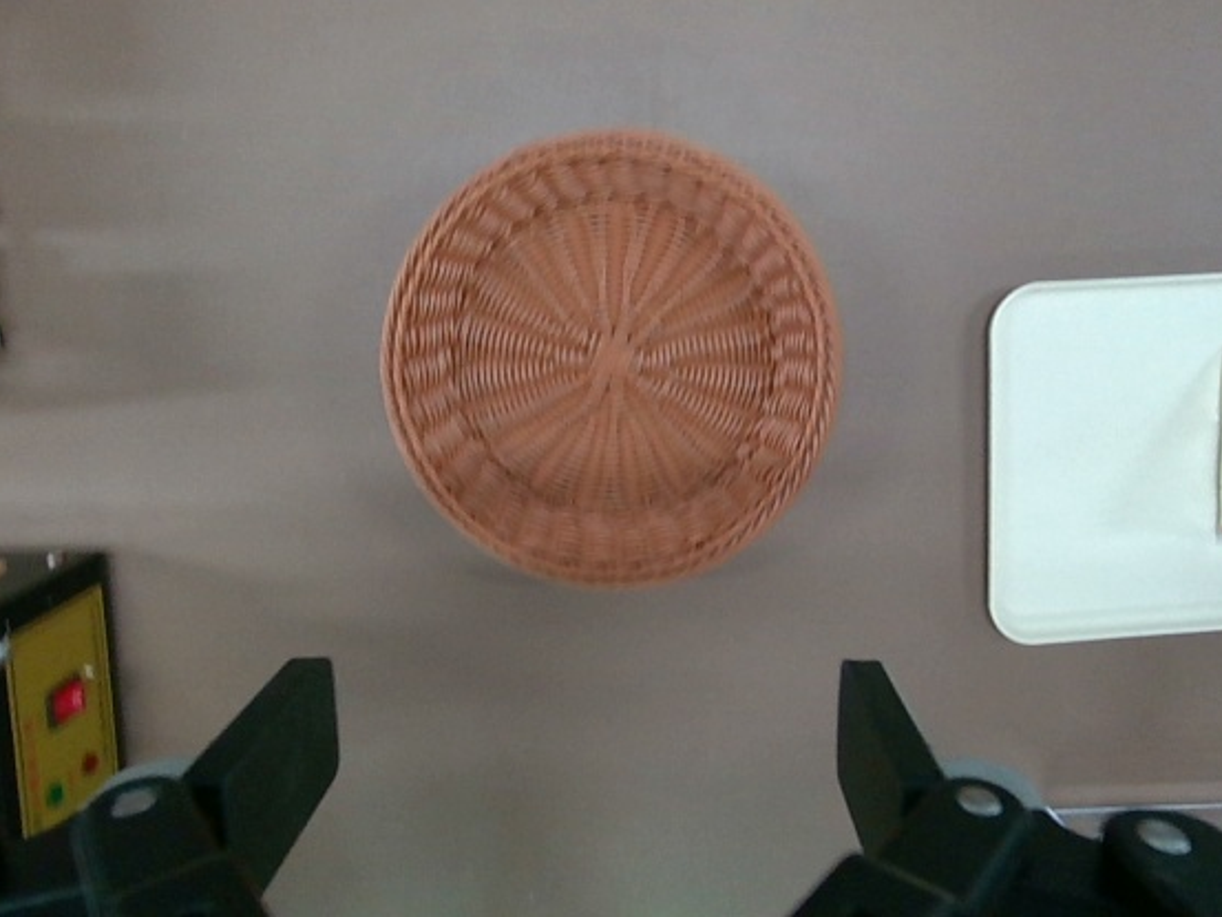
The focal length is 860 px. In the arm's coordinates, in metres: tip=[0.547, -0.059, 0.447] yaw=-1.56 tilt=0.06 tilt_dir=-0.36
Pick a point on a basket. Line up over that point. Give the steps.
Basket: pixel (611, 356)
Spot straight below the gripper: (622, 408)
Gap right in the picture ≈ -0.008 m
Gap up in the picture ≈ 0.035 m
Picture right, in the arm's axes = (cos(yaw), sin(yaw)) = (cos(-1.56), sin(-1.56)) = (0.011, -1.000)
Picture up, in the arm's axes = (-sin(yaw), cos(yaw)) = (1.000, 0.011)
Move = gap right × picture right + gap up × picture up = -0.008 × (0.011, -1.000) + 0.035 × (1.000, 0.011) = (0.035, 0.008) m
Target = tip + move = (0.547, -0.059) + (0.035, 0.008) = (0.582, -0.051) m
Length of the move = √(0.035² + 0.008²) = 0.036 m
Lined up already (within 0.02 m)? 0.036 ≥ 0.02, so no
